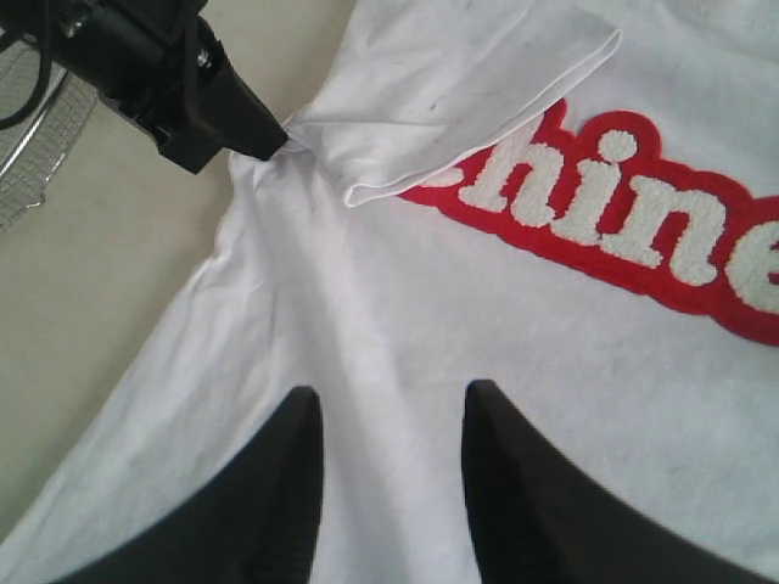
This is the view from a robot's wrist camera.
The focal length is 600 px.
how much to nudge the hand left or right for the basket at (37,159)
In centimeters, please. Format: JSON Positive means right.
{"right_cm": -24.4}
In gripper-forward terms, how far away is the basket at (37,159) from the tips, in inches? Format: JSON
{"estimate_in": 12.9}
